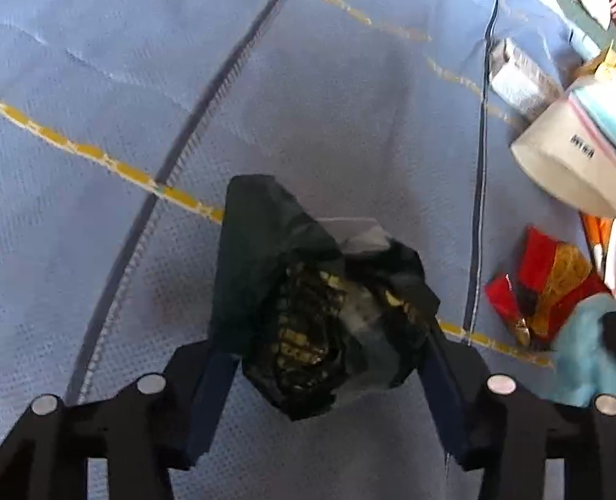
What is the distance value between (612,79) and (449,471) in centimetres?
39.6

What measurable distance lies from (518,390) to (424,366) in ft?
0.103

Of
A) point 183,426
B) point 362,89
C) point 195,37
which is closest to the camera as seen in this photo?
point 183,426

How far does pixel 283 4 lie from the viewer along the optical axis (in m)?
0.181

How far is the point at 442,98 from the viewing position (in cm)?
20.8

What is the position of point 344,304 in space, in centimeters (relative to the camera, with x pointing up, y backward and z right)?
(-1.4, -9.8, 0.9)

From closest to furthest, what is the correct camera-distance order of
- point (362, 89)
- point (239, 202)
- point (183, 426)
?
point (183, 426) < point (239, 202) < point (362, 89)

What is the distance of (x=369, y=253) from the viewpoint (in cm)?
10.6

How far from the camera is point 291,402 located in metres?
0.101

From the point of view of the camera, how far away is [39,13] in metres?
0.125

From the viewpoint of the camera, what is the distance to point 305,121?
16.7cm

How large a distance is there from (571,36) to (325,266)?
52.7 centimetres

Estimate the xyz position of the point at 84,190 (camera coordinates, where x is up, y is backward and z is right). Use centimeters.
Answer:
(2.1, -12.4, -8.5)

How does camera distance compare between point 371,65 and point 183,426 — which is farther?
point 371,65

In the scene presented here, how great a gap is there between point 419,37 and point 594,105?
134mm

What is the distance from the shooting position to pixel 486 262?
0.189m

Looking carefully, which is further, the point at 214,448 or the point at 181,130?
the point at 181,130

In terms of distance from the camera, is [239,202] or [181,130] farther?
[181,130]

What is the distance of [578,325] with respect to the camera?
0.140 meters

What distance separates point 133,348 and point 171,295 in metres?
0.024

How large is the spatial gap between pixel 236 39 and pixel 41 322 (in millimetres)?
153

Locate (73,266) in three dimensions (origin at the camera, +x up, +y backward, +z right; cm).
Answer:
(-0.8, -11.7, -8.4)

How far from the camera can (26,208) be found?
0.371ft
